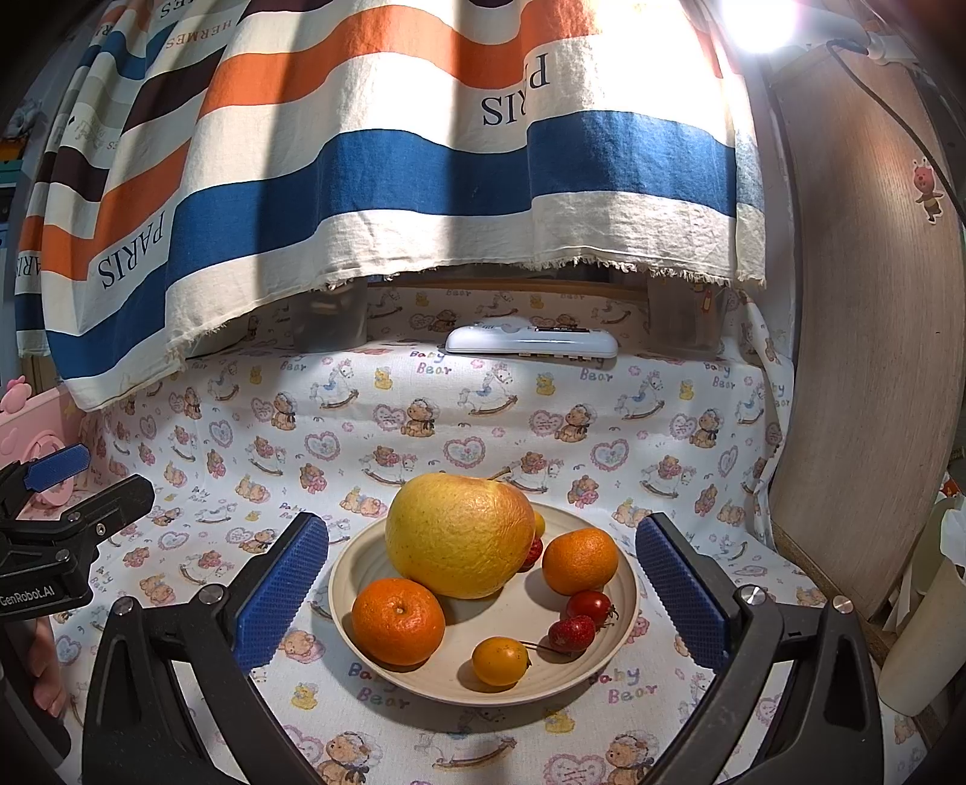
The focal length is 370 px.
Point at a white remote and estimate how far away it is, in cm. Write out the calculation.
Pixel: (491, 336)
Opposite edges: (449, 333), (615, 340)
Span in the image = sqrt((615 - 449)^2 + (340 - 333)^2) = 166 px
Physical span ≈ 13.6 cm
Depth = focal length * physical span / span in the image = 370 * 13.6 / 166 = 30.3 cm
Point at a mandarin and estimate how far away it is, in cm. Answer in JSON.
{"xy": [397, 617], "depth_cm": 16.1}
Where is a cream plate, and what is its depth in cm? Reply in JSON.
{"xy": [521, 611], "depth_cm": 20.9}
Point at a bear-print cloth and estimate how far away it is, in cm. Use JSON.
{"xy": [263, 432], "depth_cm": 31.7}
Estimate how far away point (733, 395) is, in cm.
29.4
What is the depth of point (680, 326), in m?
0.308
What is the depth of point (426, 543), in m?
0.182
